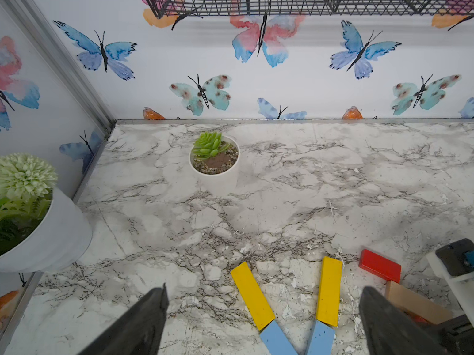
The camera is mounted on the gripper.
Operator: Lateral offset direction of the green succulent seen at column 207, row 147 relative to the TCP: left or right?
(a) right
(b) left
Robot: b
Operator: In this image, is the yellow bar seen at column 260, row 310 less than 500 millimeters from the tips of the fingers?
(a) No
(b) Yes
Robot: b
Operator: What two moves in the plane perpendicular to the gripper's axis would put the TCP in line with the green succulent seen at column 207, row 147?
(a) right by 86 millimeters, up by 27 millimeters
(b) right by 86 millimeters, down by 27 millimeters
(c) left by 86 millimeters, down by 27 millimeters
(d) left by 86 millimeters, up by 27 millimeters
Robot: c
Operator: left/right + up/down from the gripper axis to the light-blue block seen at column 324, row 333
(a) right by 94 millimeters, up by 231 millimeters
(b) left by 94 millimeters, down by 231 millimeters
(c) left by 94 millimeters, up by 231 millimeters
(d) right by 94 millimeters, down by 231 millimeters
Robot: d
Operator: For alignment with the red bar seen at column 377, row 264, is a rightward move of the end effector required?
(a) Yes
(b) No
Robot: a
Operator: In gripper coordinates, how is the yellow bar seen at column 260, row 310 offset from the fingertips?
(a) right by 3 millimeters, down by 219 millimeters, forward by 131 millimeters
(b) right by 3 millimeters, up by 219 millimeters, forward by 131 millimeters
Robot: a
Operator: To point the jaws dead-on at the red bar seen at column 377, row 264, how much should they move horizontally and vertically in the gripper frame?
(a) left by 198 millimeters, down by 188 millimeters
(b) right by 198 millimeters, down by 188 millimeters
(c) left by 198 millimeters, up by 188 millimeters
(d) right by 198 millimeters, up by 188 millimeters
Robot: b
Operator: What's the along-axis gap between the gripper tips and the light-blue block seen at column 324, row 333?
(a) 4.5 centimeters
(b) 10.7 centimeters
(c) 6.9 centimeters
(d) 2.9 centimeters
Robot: b
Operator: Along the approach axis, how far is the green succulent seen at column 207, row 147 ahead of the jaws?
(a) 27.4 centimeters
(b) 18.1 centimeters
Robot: a
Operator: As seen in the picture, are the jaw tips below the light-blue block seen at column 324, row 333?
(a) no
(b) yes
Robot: a
